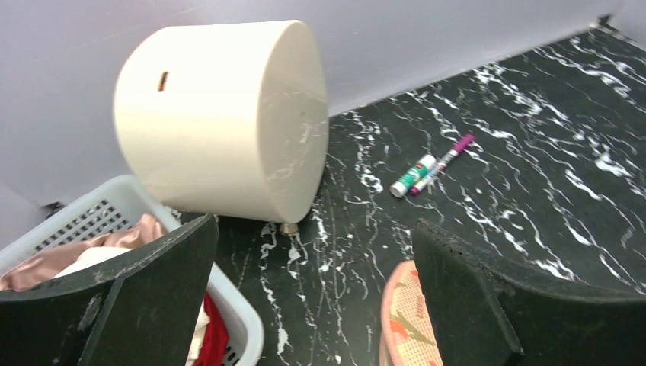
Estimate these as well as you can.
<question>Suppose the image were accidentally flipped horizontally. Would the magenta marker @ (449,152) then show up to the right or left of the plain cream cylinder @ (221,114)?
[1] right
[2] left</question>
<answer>[2]</answer>
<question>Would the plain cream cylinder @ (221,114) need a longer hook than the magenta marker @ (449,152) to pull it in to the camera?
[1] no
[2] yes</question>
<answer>[1]</answer>
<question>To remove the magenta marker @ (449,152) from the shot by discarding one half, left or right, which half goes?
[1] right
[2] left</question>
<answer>[1]</answer>
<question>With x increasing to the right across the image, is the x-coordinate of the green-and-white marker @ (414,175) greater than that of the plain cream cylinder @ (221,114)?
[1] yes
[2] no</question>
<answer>[1]</answer>
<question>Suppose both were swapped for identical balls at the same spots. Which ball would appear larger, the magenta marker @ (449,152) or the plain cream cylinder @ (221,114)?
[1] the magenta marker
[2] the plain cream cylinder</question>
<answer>[2]</answer>
